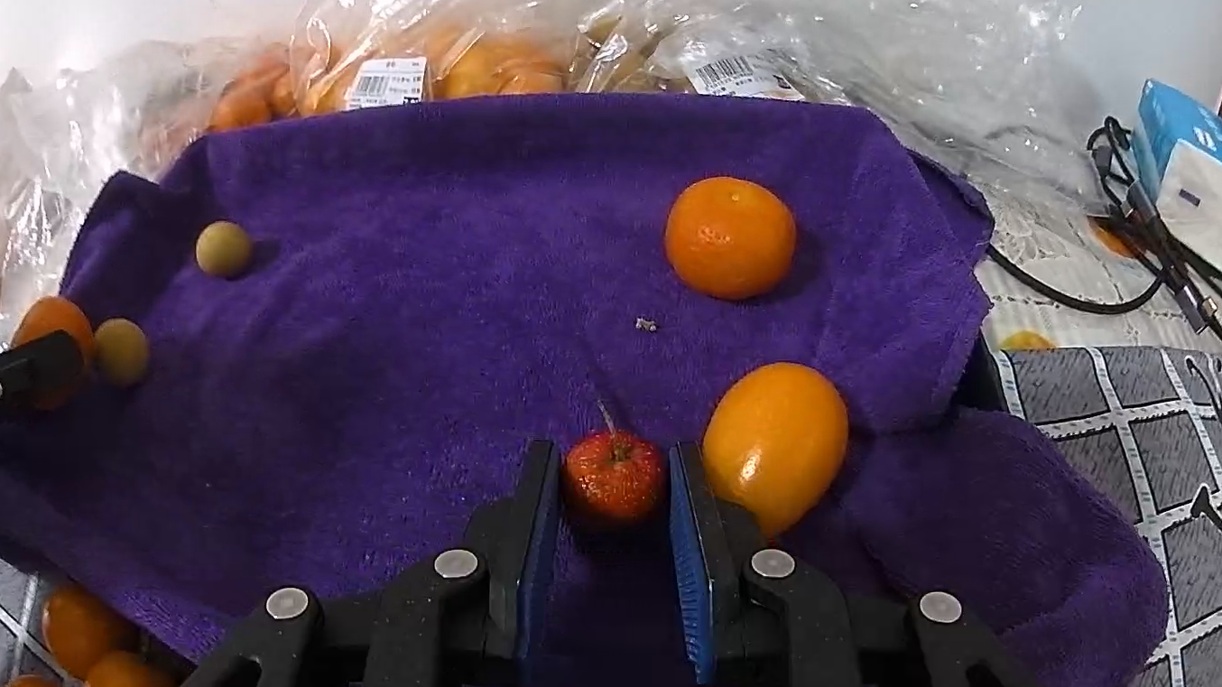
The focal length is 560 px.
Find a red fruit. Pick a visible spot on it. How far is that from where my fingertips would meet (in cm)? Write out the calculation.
Where the fingertips would meet: pixel (618, 470), depth ≈ 12.9 cm
Red fruit: pixel (610, 469), depth ≈ 11.0 cm
Forward = object depth − fingertip depth = 11.0 − 12.9 = -1.9 cm
Right of the fingertips ≈ -0.2 cm
Down from the fingertips ≈ -0.6 cm
Straight-line distance = √(forward² + right² + down²) = √((-1.9)² + (-0.2)² + (-0.6)²) = 2.0 cm
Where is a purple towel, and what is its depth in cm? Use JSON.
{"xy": [445, 294], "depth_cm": 17.8}
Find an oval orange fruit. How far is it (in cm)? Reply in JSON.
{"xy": [775, 441], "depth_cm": 10.6}
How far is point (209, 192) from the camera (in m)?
0.220
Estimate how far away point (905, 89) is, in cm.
22.9
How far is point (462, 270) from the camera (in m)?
0.186
